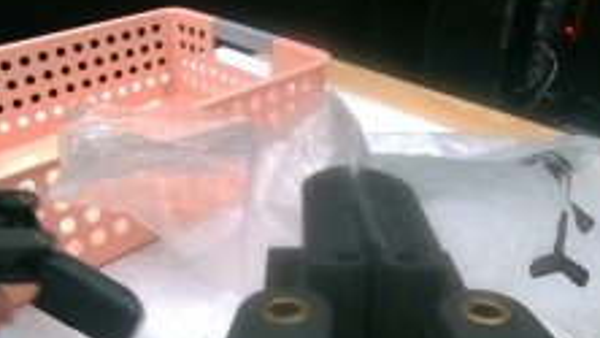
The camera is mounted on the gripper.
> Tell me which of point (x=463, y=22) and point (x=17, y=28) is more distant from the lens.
Point (x=463, y=22).
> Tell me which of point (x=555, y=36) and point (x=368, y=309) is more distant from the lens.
Point (x=555, y=36).
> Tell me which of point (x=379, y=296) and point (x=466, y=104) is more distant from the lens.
Point (x=466, y=104).
